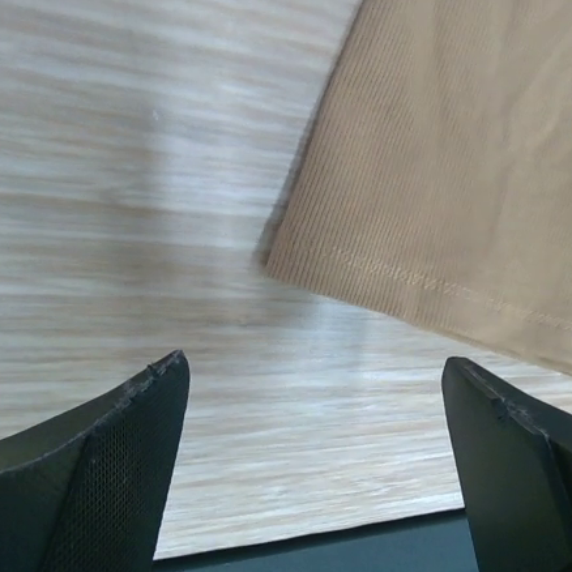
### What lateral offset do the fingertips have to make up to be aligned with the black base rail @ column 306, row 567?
left by 0.7 centimetres

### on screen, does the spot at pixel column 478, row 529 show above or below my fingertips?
below

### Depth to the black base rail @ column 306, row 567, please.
21.0 centimetres

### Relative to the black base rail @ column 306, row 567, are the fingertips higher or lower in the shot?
higher

